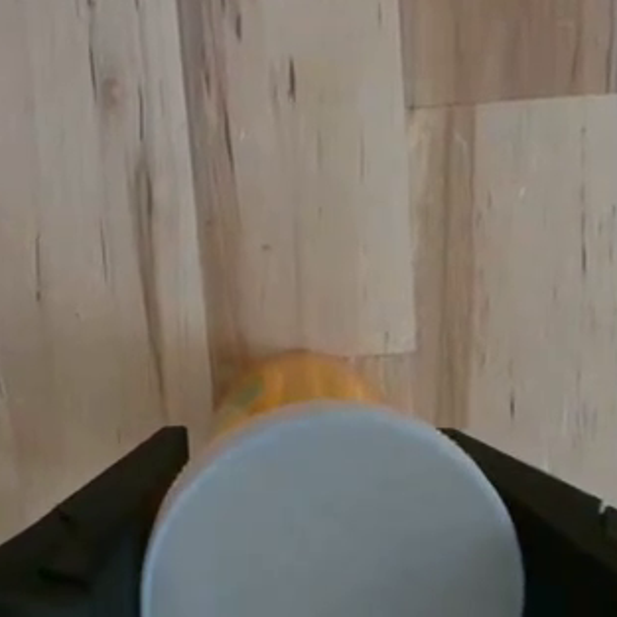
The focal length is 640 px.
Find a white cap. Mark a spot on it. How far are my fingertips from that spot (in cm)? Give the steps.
Where the fingertips would meet: at (319, 451), depth ≈ 10.9 cm
White cap: at (332, 576), depth ≈ 7.0 cm
Forward = object depth - fingertip depth = 7.0 - 10.9 = -3.9 cm
Right of the fingertips ≈ -0.2 cm
Down from the fingertips ≈ 0.7 cm
Distance = √(forward² + right² + down²) = √((-3.9)² + (-0.2)² + 0.7²) = 4.0 cm
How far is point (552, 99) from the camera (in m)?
0.13
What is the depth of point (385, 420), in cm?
7.0
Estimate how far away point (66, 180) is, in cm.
13.0
